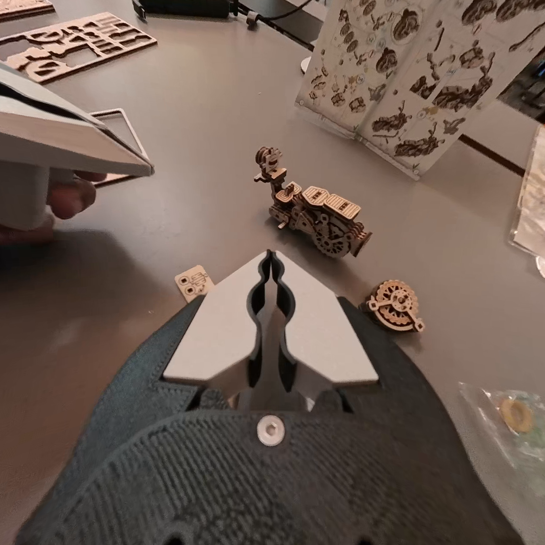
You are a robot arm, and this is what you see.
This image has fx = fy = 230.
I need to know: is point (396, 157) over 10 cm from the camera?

Yes

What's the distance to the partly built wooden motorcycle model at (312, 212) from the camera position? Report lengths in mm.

Approx. 174 mm

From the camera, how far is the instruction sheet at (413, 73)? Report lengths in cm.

Approx. 22.1 cm

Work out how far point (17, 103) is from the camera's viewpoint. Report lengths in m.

Approx. 0.089 m

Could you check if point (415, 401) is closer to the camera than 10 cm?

Yes

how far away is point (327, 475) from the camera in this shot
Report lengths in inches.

Approx. 1.7 in

